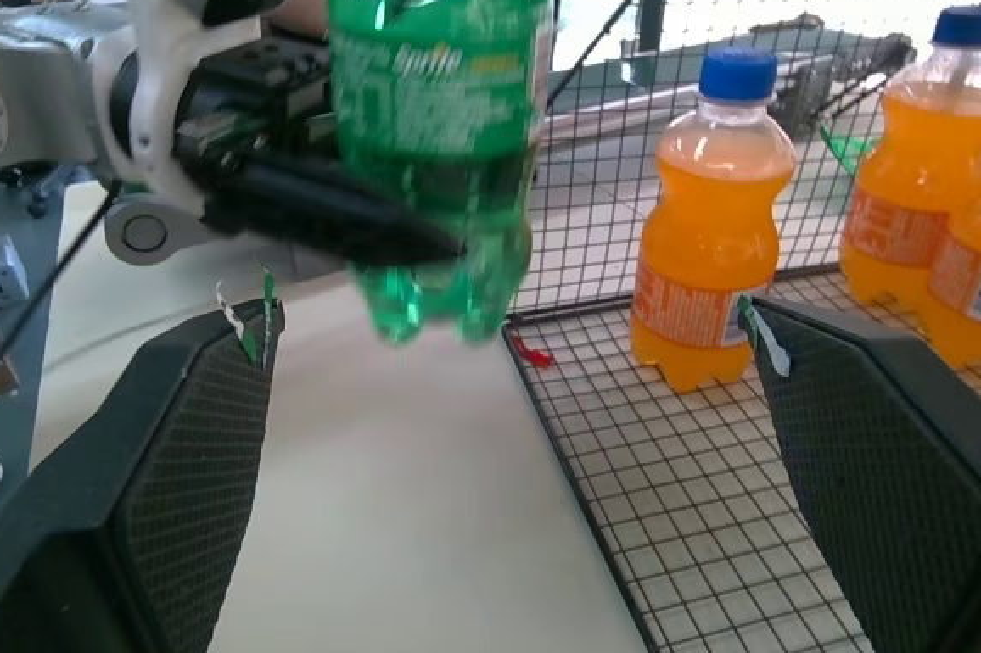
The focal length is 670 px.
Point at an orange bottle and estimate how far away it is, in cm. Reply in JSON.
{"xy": [942, 102], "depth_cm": 32.6}
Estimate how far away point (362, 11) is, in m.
0.17
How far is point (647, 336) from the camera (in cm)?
32.7
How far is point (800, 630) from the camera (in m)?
0.23
